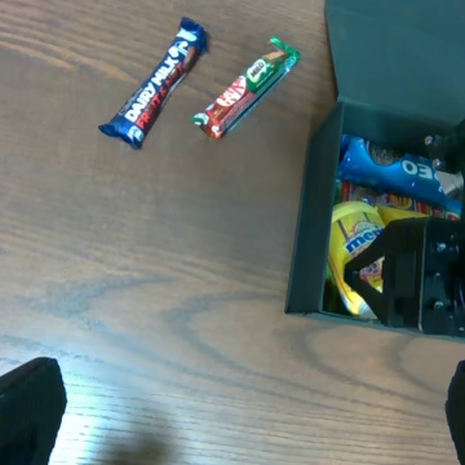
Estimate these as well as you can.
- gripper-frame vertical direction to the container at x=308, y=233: down
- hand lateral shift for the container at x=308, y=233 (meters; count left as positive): -0.05
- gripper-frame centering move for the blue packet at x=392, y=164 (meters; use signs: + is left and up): [-0.13, -0.04]
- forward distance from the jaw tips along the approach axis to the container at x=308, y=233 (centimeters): 27
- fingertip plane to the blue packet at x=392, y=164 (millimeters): 308
